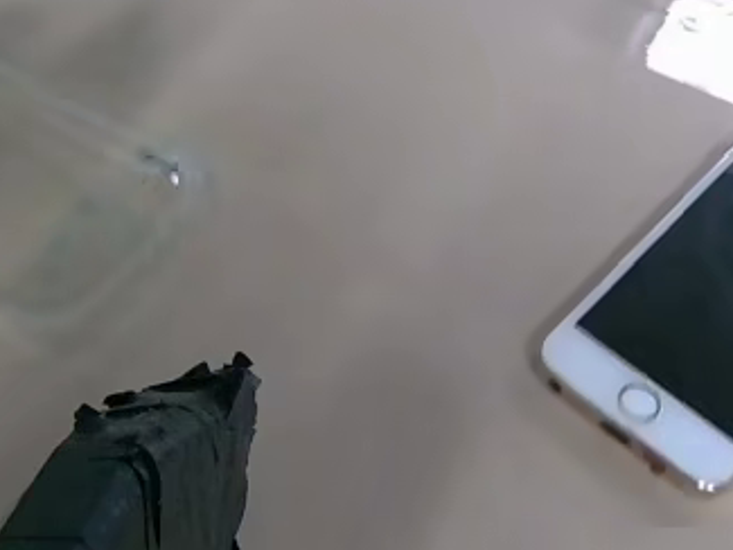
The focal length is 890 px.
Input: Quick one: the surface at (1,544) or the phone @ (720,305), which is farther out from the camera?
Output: phone @ (720,305)
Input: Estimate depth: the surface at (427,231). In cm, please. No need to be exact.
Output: 22
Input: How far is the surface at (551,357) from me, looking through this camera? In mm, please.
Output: 203
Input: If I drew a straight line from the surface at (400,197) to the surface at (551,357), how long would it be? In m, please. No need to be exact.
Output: 0.06
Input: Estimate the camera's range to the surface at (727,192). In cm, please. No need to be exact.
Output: 24
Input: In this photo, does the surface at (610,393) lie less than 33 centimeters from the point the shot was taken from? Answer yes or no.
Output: yes
